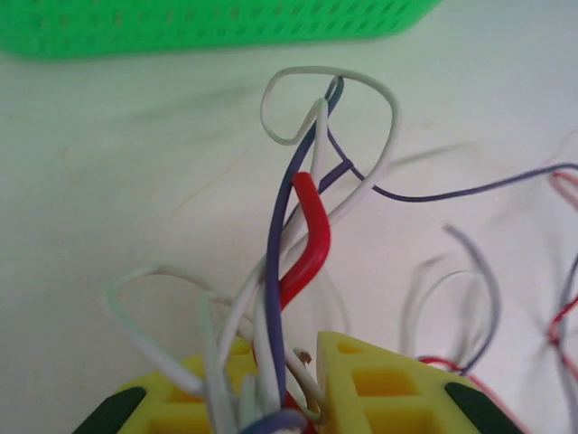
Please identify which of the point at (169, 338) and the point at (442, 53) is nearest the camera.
The point at (169, 338).
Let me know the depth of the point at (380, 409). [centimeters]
5.8cm.
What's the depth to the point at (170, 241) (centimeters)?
12.5cm.
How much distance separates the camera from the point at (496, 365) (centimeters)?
14.0cm.
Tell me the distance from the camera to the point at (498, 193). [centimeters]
16.1cm.
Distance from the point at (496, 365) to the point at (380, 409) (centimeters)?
10.9cm.
